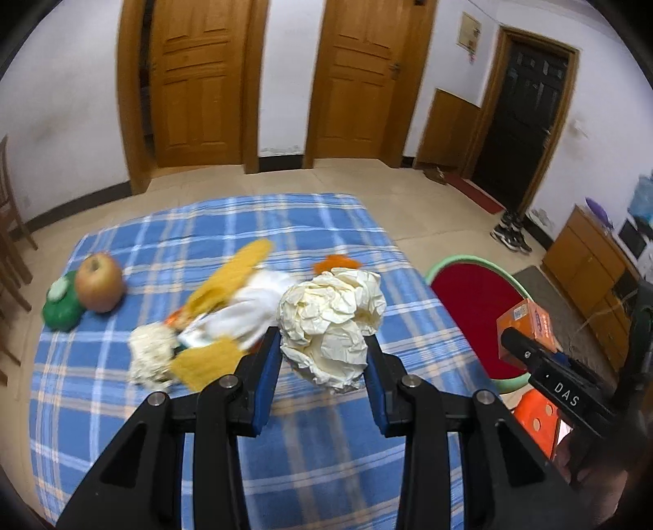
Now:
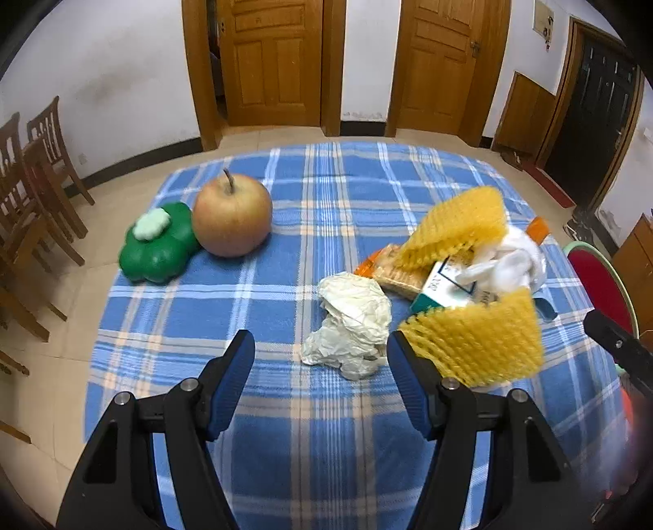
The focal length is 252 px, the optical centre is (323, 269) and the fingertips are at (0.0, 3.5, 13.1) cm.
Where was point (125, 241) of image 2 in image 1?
[46, 300]
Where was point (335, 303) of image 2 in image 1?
[133, 344]
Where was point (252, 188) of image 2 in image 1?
[106, 264]
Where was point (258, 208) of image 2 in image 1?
[108, 279]
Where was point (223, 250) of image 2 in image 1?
[95, 309]
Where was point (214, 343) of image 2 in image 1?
[90, 370]
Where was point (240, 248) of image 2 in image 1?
[103, 307]
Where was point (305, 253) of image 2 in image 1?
[144, 308]
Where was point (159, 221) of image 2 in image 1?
[62, 287]
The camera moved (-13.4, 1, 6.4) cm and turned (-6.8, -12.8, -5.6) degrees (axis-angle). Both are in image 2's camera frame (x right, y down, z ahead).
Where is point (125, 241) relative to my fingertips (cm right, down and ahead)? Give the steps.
Match in image 1: (46, 300)
Lens distortion: too large to triangulate
Estimated depth: about 18.8 cm
Right of the camera: about -19.3 cm
Down from the camera: about -2.7 cm
Offset = (right, down, depth) - fingertips = (-19.3, -2.7, 18.8) - (0.0, 3.5, 13.1) = (-19.3, -6.2, 5.7) cm
If I closed now, would that point be between the fingertips? no
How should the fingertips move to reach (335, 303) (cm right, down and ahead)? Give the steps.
Match in image 1: (133, 344)
Lens distortion: too large to triangulate
Estimated depth: about 13.7 cm
Right of the camera = (x - centre x) * depth / focal length = (335 - 323) * 13.7 / 252 = 0.7 cm
Down from the camera = (y - centre y) * depth / focal length = (303 - 269) * 13.7 / 252 = 1.8 cm
Offset = (right, down, depth) - fingertips = (0.7, 1.8, 13.7) - (0.0, 3.5, 13.1) = (0.7, -1.7, 0.6) cm
If I closed now, would that point be between the fingertips? maybe
